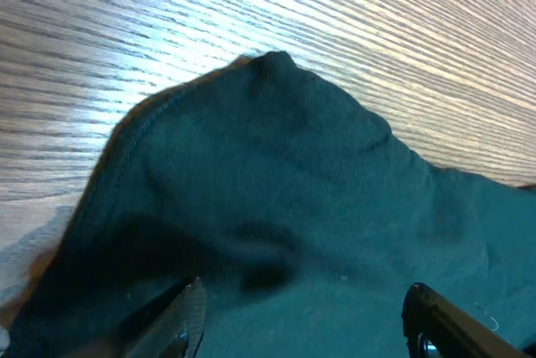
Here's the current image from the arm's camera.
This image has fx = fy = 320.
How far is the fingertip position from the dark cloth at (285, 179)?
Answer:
6.0cm in a straight line.
